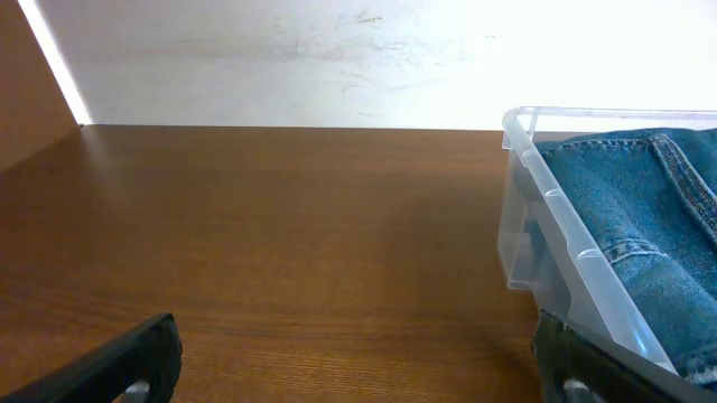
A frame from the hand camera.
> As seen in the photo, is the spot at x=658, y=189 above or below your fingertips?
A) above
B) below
A
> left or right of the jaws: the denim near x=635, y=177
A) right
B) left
A
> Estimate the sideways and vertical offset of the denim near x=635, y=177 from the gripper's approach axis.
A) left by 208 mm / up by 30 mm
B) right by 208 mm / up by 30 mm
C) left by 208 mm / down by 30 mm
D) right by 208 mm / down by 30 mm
D
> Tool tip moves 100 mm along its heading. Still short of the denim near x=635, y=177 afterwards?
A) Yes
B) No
A
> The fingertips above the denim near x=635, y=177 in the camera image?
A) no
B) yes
A
